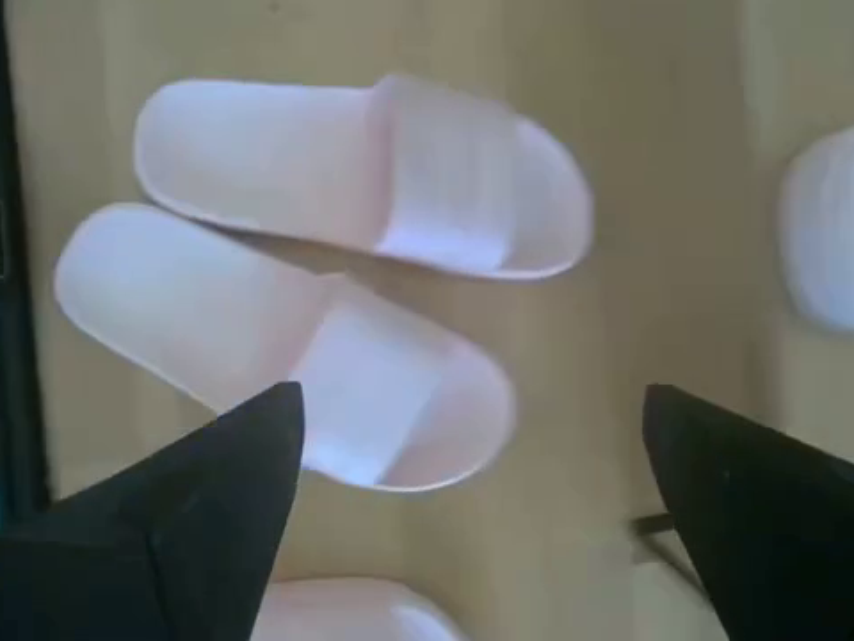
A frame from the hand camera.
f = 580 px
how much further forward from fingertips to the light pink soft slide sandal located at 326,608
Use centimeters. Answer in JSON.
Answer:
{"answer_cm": 15.9}
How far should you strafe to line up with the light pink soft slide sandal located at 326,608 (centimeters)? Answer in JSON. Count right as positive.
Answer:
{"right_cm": -6.9}
